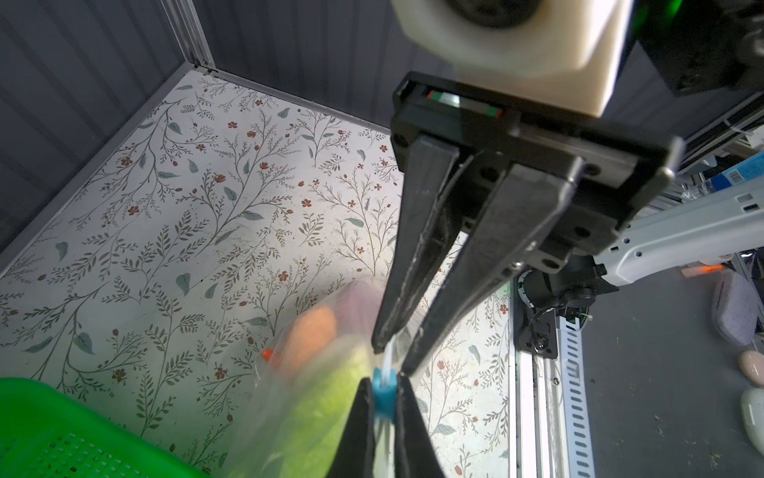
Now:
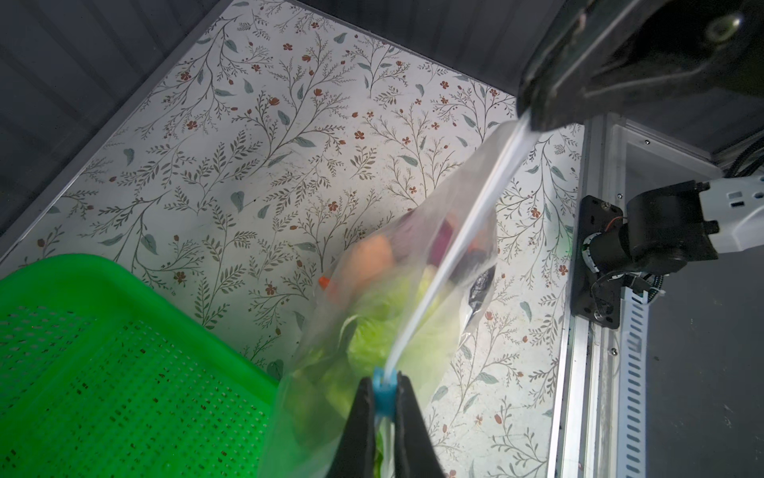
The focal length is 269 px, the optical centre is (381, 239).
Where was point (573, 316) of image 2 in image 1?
[517, 351]
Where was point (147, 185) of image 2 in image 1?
[82, 279]
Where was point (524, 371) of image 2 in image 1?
[478, 415]
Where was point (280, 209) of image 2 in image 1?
[229, 286]
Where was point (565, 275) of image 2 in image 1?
[506, 313]
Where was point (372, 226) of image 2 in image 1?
[323, 291]
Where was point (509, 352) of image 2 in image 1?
[462, 399]
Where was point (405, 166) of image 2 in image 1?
[352, 228]
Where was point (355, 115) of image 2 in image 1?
[301, 184]
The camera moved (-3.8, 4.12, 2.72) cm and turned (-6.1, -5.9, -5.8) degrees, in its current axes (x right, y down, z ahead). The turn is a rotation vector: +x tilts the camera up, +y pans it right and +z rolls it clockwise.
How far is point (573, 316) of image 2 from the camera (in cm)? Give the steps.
Match in image 1: (517, 351)
Lens distortion: small
With the camera's turn undone = (517, 351) rotated by (6.1, 5.9, 5.8) degrees = (536, 339)
Disparity in x = 536 − 573 = -37 px
Pixels from centre = 536 − 381 = 155 px
Depth = (focal length × move right − pixels from centre × move ahead) / disparity = (269 × (-3.8) − 155 × 2.72) / (-37) = (-1022.2 − 421.6) / (-37) = -1443.8 / (-37) = 39.0 cm
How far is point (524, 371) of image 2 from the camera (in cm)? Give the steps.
Match in image 1: (478, 415)
Lens distortion: small, but non-square pixels can throw off triangulation
Depth ≈ 36.2 cm
